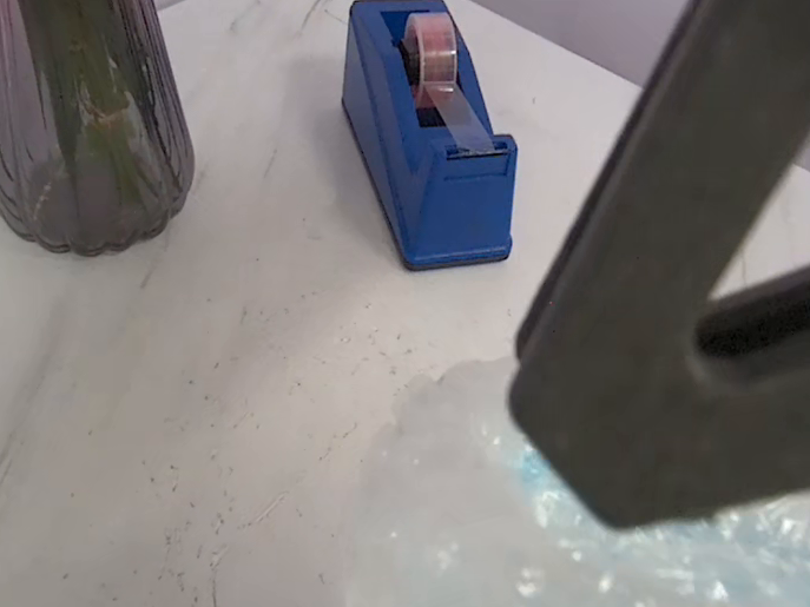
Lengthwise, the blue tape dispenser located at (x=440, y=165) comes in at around 15.8 cm.
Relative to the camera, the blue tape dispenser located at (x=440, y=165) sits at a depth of 38.4 cm.
